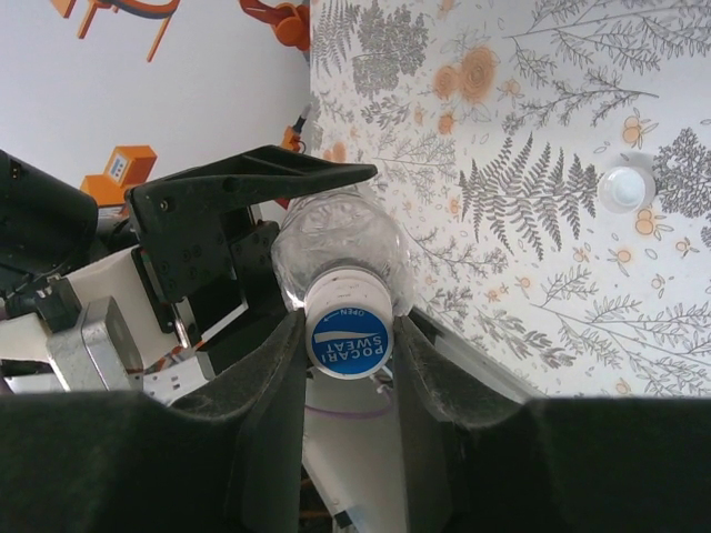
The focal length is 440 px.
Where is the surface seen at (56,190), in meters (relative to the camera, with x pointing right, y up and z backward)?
(-0.176, 0.043, -0.253)

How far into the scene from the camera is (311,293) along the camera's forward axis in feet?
0.491

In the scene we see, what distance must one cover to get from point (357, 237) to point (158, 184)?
0.097 metres

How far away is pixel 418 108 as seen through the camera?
46.2 centimetres

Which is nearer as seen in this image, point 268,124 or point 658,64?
point 658,64

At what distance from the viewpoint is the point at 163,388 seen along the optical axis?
0.488 metres

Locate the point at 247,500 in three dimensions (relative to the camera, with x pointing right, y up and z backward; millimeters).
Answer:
(-17, -37, -67)

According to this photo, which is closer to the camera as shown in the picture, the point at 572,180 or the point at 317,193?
the point at 317,193

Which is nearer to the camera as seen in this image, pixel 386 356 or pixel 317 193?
pixel 386 356

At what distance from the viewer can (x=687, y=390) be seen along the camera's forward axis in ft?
0.895

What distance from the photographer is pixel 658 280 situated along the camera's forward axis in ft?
0.912

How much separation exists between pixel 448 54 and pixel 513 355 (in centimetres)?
28.8

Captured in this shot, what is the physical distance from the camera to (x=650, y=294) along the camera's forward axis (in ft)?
0.930

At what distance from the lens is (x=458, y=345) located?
0.465 metres

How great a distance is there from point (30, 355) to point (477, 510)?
0.608ft

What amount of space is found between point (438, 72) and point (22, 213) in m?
0.362

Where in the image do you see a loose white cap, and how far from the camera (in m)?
[624, 189], 0.284 m

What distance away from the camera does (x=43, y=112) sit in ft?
1.906
